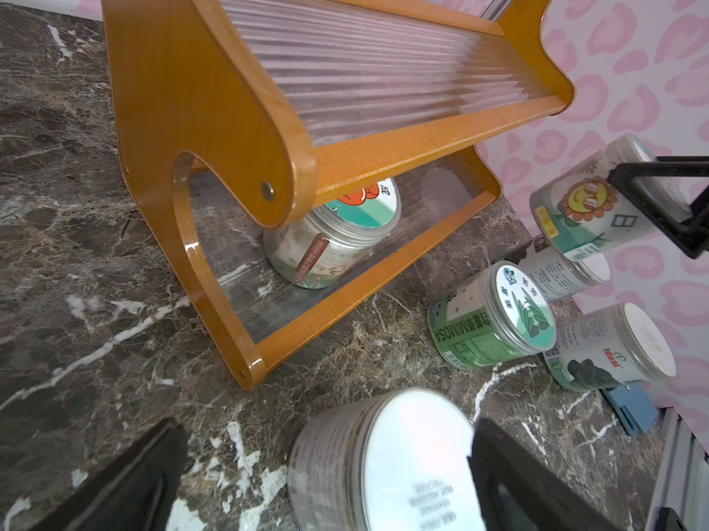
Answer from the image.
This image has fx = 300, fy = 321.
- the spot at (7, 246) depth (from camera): 7 in
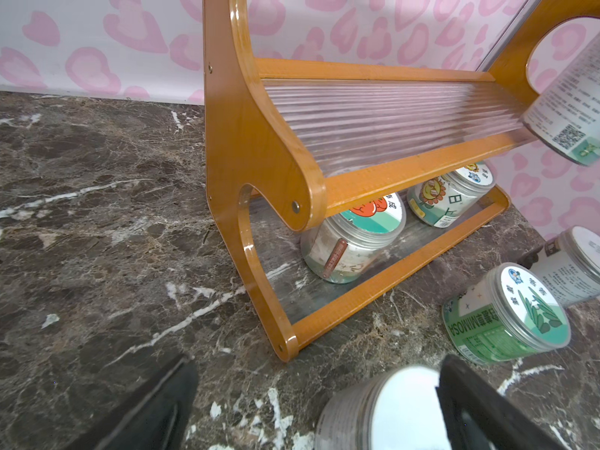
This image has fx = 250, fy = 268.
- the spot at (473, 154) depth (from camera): 9 in
